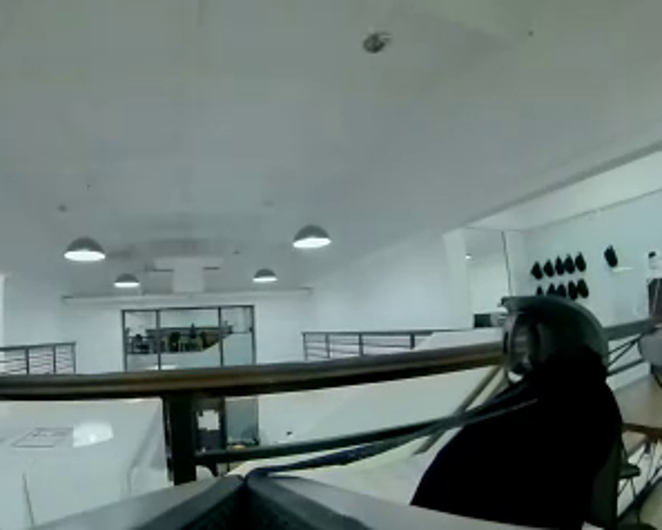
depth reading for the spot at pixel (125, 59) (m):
2.25
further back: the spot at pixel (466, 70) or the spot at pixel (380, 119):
spot at pixel (380, 119)
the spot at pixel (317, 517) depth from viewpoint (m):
0.07
